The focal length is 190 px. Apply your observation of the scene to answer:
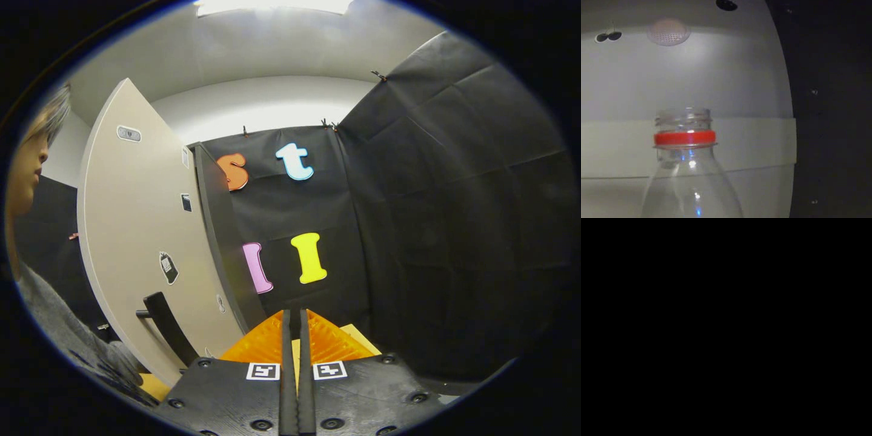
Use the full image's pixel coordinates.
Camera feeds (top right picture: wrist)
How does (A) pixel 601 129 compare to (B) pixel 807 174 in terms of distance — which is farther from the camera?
(B) pixel 807 174

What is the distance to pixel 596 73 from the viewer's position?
19.1 centimetres

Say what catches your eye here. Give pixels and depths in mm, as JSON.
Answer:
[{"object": "bottle", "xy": [693, 215], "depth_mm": 72}]

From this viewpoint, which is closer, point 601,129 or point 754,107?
point 601,129

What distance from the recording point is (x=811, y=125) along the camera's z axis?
0.737 feet

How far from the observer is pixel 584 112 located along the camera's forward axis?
6.99 inches

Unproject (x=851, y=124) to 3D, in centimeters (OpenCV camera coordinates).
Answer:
(12.9, 1.0, 16.6)

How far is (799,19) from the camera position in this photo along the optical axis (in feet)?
0.77

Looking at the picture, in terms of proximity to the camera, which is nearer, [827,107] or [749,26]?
[827,107]

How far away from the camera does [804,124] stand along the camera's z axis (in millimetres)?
237

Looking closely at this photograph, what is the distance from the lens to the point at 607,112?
186mm

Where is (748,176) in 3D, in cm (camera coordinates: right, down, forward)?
(2.8, 8.9, 21.3)

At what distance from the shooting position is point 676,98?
21.0 centimetres

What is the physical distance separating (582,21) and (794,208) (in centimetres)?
44.8

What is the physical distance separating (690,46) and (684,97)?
8.0cm

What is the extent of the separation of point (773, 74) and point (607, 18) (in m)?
0.26

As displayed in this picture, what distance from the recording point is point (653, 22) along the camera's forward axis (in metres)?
0.23

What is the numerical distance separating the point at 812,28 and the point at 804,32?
0.02 meters
